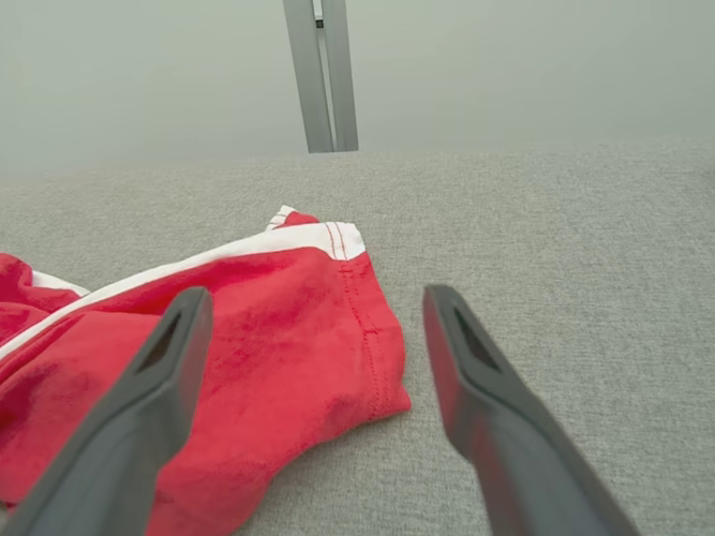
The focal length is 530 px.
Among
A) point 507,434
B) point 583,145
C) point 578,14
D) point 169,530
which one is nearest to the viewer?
point 507,434

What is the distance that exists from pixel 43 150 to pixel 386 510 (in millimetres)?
922

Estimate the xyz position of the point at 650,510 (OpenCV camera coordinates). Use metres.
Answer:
(0.097, 0.081, 0.187)

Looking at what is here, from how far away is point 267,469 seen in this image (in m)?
0.181

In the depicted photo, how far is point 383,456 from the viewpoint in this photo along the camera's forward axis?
208mm

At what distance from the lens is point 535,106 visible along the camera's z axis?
718 mm

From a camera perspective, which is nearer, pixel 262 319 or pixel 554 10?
pixel 262 319

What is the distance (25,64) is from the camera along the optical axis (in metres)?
0.776

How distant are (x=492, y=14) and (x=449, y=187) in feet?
1.279

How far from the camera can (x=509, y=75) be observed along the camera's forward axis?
700mm

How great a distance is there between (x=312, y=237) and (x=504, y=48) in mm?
533

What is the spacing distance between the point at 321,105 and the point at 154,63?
255mm

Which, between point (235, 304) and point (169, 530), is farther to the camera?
point (235, 304)

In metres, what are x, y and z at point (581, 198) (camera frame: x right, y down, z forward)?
(0.139, -0.043, 0.349)

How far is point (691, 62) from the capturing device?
663mm

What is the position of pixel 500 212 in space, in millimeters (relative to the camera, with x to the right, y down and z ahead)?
(87, -34, 339)

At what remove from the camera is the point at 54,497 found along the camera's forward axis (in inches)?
2.41

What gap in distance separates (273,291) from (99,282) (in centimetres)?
15.1

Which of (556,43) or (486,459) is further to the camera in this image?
(556,43)

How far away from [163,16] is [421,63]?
36.4 centimetres

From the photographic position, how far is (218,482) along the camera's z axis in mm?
174

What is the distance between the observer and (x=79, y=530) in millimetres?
59

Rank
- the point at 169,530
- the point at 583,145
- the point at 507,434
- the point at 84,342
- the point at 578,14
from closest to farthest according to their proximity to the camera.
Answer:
1. the point at 507,434
2. the point at 169,530
3. the point at 84,342
4. the point at 583,145
5. the point at 578,14
